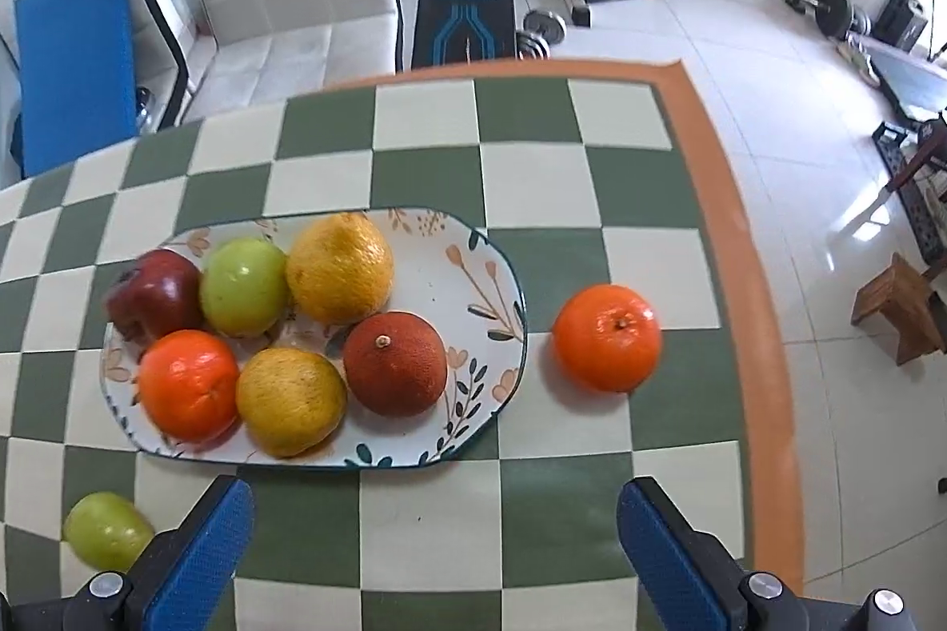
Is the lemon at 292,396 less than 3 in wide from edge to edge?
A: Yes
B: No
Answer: A
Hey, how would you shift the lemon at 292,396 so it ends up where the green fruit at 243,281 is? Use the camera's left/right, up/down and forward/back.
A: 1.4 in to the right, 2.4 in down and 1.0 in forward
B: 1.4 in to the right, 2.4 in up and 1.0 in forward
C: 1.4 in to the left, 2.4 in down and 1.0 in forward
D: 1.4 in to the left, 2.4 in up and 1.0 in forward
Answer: D
